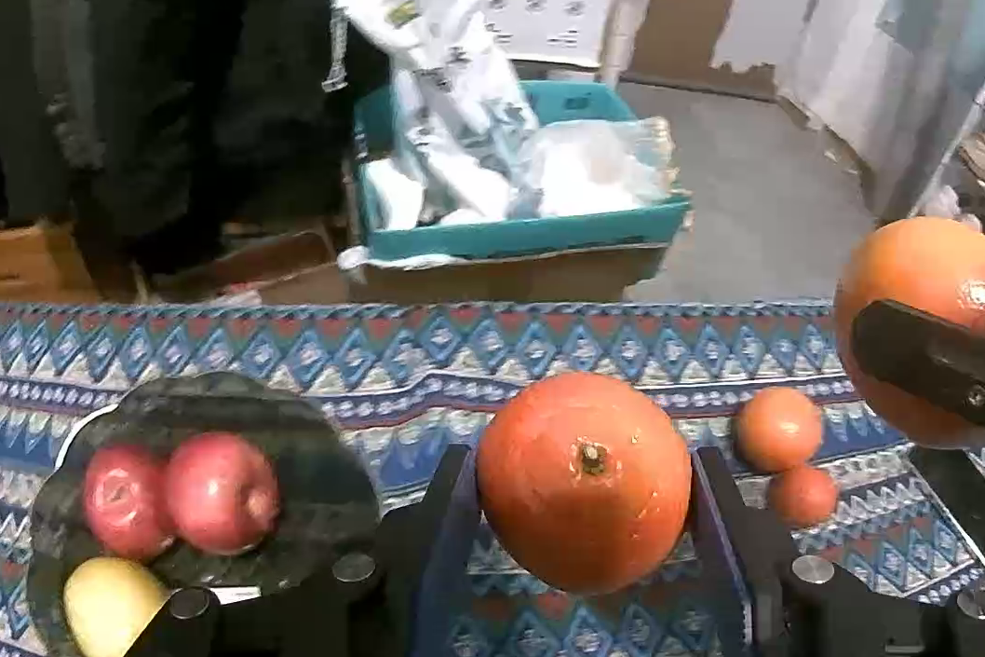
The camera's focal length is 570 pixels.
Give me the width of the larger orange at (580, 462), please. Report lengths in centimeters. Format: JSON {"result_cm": 4.1}
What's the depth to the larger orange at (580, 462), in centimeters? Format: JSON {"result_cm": 10.0}
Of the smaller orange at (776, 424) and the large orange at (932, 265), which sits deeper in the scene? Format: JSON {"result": "smaller orange"}
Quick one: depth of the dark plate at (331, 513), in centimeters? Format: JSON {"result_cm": 31.3}
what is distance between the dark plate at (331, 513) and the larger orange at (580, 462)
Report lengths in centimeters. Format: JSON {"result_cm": 27.9}
